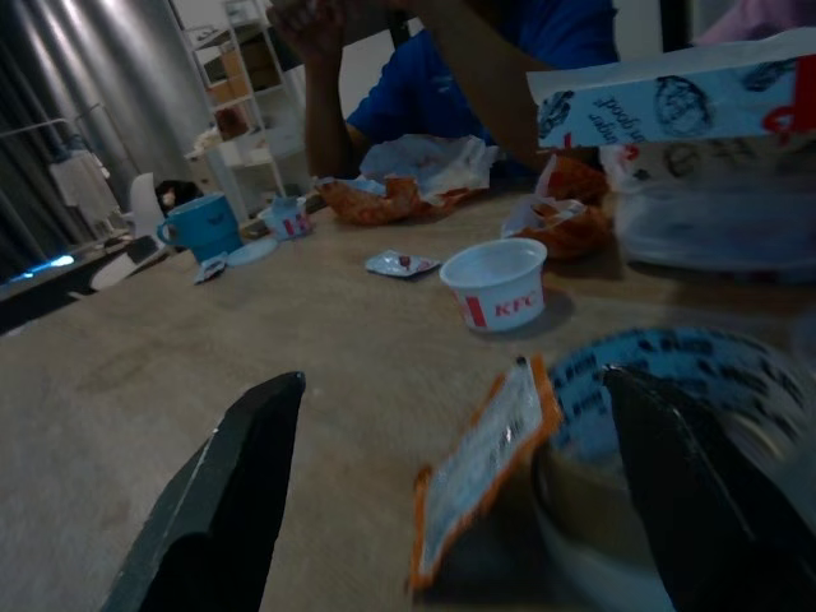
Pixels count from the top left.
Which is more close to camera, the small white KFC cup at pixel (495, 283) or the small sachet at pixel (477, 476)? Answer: The small sachet is closest.
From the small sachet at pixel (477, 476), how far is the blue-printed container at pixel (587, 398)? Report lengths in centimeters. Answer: I get 5 cm.
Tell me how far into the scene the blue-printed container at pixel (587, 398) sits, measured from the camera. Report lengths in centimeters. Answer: It's 19 cm away.
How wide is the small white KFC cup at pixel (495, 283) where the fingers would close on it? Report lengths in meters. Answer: 0.06 m, roughly.
